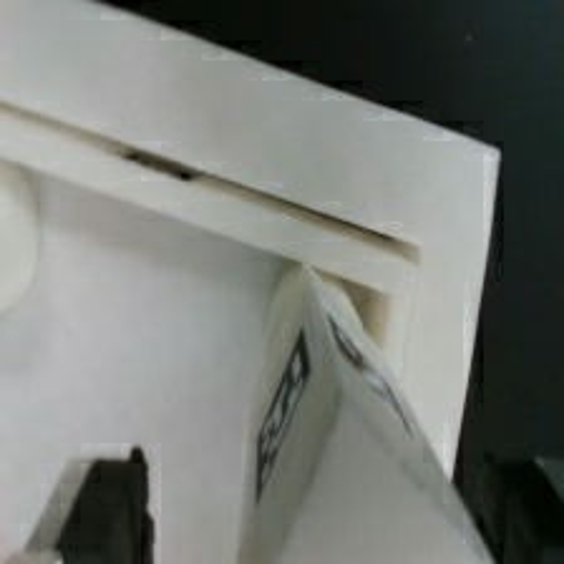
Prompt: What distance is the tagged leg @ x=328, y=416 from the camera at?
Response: 0.058 metres

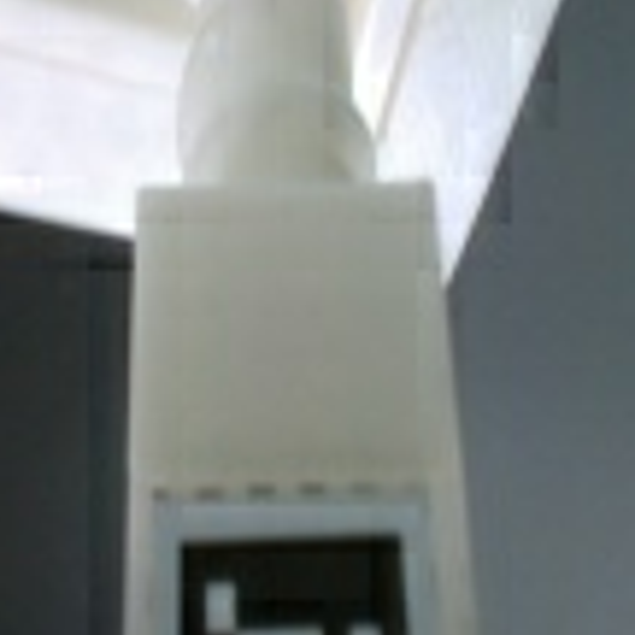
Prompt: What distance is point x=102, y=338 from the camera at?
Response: 0.217 metres

